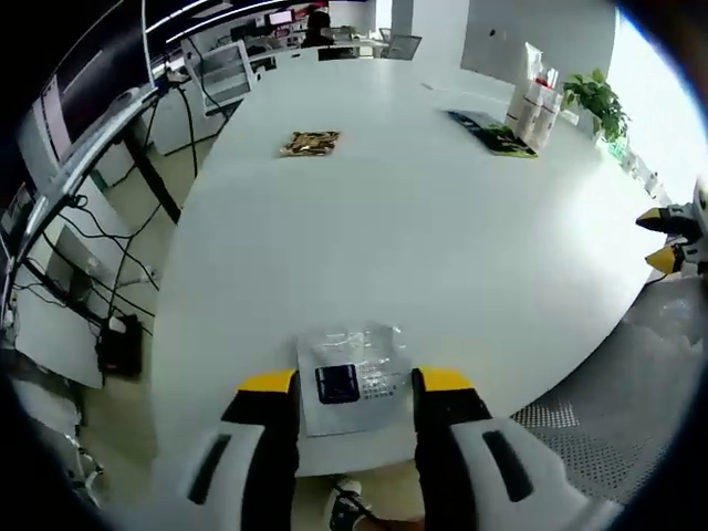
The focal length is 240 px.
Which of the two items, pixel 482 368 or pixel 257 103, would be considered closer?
pixel 482 368

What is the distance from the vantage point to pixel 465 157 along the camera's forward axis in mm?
237

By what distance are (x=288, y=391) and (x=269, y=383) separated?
0.41 inches

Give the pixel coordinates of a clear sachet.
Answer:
(352, 378)

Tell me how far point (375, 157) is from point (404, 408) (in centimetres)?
22.7

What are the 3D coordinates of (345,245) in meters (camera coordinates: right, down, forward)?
(-0.009, -0.015, 0.168)

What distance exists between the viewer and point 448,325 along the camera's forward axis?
0.445 ft

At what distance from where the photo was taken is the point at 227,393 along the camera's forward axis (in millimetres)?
112

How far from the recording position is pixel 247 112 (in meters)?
0.344

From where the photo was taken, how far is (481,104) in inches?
15.06

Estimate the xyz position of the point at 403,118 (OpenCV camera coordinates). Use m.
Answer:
(0.067, -0.216, 0.290)

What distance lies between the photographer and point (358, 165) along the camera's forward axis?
0.221 metres

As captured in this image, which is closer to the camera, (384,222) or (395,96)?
(384,222)

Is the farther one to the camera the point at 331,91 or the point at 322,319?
the point at 331,91

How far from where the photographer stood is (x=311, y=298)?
147 millimetres

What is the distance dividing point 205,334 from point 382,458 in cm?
13.7

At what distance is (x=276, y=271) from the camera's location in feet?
0.515

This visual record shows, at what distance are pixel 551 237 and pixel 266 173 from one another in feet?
0.998
